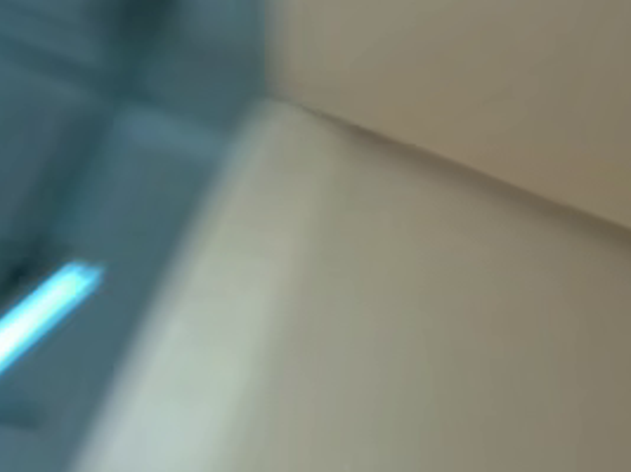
From where the picture was taken, point (190, 79) is about 367 centimetres away.
Relative to the camera, point (60, 338) sits at a depth of 333 centimetres.
In this image, the depth of point (121, 178) is roughly 354 centimetres.
The range from the camera to point (22, 359) is 331 centimetres.
The Euclidean distance from point (121, 178) to point (622, 142) measures 304 centimetres.
Seen from the camera, of point (8, 400) and point (204, 225) the further one is point (8, 400).
